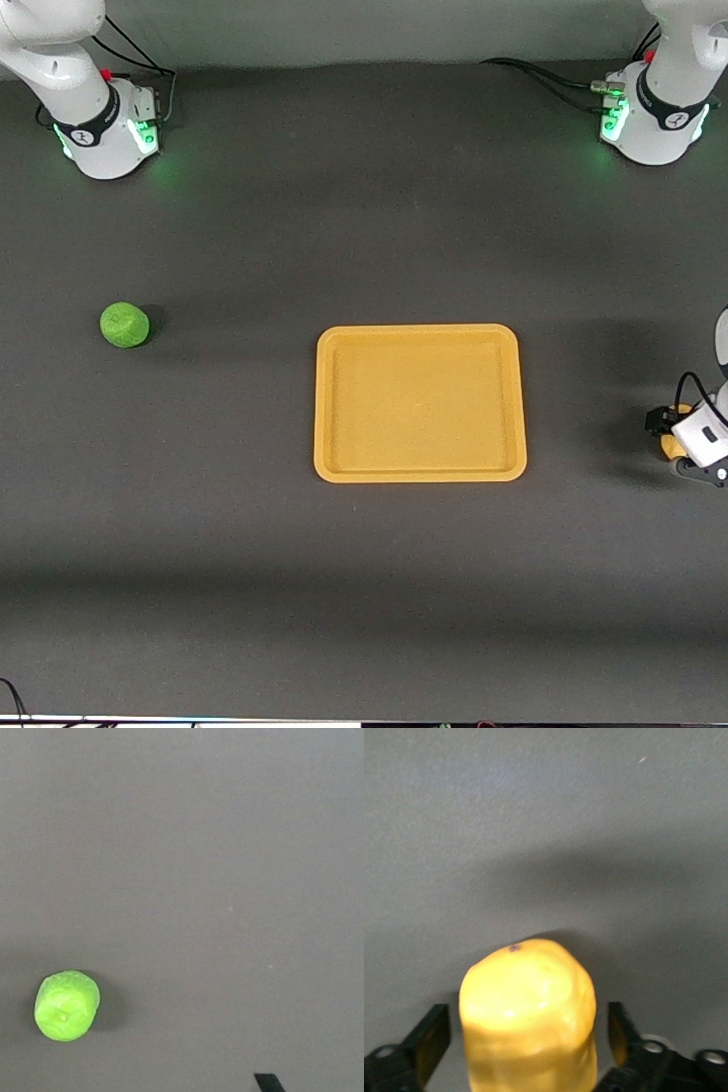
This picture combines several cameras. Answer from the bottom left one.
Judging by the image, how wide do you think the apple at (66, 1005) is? around 7.0 cm
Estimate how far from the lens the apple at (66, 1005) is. around 54.0 cm
